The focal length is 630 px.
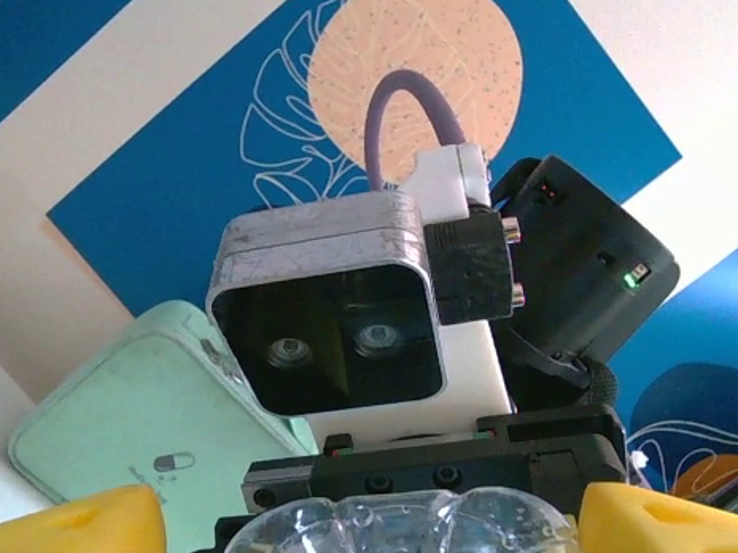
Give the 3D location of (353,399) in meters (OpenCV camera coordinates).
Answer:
(-0.003, 0.027, 0.138)

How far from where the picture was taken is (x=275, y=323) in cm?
12.2

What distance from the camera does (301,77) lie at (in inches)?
27.69

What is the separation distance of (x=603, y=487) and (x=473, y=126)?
0.657 metres

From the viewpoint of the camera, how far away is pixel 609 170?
71.0 centimetres

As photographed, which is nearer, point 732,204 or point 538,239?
point 538,239

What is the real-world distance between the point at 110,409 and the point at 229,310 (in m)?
0.532

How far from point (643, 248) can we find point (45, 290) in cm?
72.5

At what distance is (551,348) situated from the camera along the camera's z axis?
20.8 cm

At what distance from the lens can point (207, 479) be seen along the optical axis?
0.617 metres

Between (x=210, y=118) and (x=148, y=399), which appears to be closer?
(x=148, y=399)

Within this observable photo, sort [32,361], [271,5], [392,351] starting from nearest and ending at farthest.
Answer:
[392,351] → [271,5] → [32,361]

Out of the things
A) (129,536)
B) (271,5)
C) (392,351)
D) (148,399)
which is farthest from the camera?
(271,5)

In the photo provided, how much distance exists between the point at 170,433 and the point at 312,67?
41.9cm

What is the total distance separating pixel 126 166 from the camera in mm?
722

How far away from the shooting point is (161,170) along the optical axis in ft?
2.369

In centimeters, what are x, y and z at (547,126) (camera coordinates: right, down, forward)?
(20.1, -16.9, 70.6)

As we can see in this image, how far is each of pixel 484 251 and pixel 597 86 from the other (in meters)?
0.652

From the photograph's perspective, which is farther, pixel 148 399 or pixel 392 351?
pixel 148 399

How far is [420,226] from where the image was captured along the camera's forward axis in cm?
12.3

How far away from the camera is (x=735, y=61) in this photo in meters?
0.687

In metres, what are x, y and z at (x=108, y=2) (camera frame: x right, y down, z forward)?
(-0.291, -0.307, 0.692)

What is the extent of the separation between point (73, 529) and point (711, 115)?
777mm
